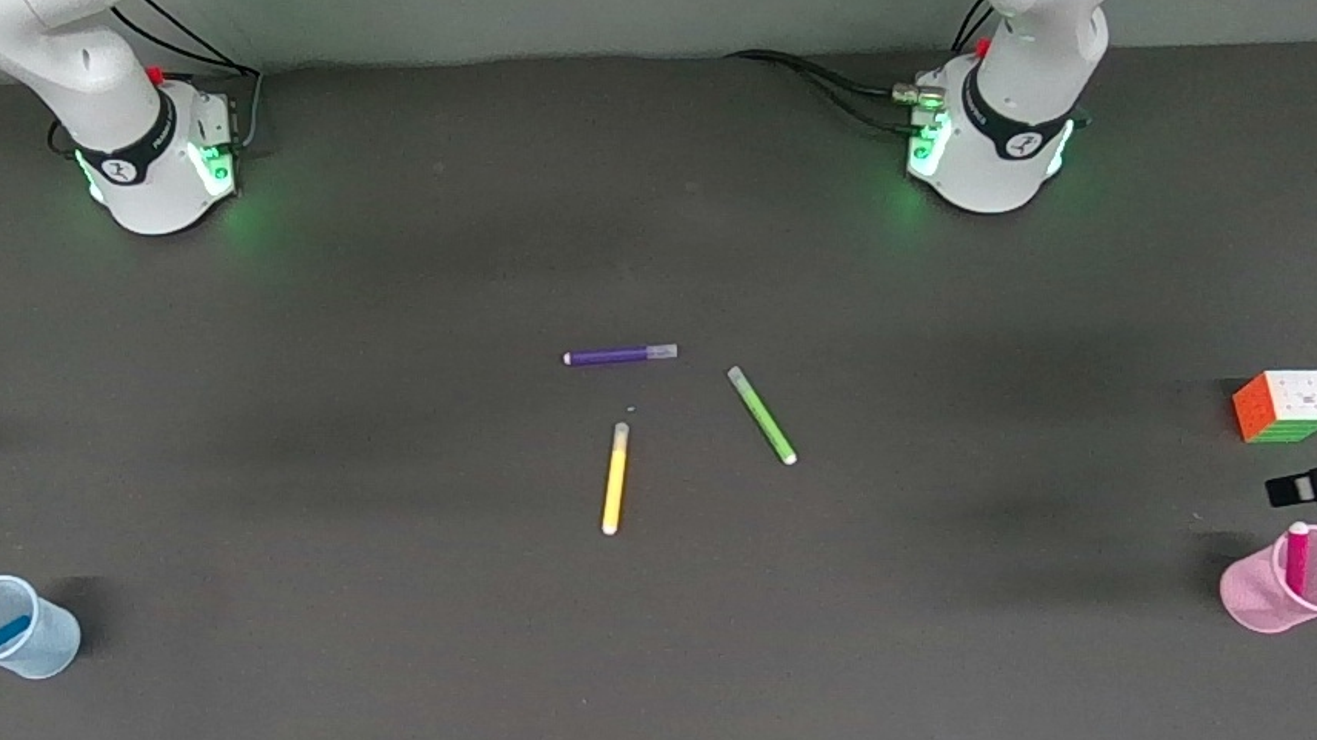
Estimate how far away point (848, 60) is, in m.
1.314
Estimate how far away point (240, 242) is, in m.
1.259
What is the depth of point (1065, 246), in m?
1.203
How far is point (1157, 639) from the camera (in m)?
1.034
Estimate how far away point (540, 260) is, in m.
1.217
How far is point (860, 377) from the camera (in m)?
1.151
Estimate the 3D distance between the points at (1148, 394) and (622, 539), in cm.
61.7
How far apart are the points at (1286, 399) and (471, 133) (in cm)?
98.0
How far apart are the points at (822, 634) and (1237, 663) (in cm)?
41.5
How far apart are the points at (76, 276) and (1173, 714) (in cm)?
133.6
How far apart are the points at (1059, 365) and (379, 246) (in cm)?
81.7
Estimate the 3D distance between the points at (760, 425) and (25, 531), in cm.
83.9
